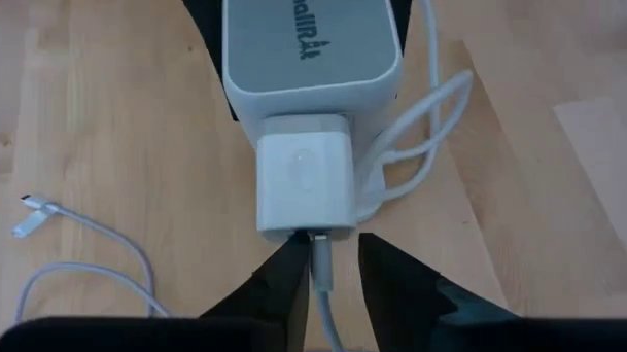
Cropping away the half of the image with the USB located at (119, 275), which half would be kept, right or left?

Right

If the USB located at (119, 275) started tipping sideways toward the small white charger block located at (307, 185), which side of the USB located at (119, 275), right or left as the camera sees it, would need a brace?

Right

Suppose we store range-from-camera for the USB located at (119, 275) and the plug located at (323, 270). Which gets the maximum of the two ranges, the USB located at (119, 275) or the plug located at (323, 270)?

The USB

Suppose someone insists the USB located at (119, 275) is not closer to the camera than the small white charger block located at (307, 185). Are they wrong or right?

Right

